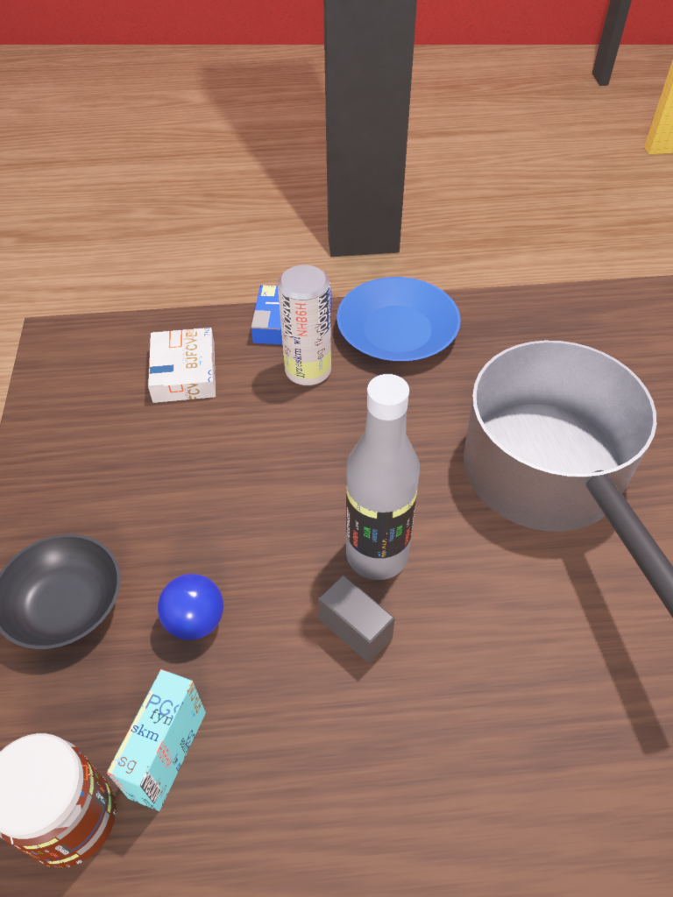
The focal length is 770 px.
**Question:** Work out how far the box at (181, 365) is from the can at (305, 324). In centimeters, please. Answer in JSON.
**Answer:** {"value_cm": 15.7}

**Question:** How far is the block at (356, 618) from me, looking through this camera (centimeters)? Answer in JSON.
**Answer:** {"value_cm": 65.1}

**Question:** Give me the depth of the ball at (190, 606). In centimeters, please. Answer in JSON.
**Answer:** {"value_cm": 64.9}

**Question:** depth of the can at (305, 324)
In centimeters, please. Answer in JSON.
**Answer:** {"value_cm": 79.7}

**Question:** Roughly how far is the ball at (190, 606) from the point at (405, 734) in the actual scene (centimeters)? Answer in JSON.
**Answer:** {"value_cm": 20.7}

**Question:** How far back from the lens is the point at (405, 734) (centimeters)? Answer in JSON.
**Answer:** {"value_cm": 63.5}

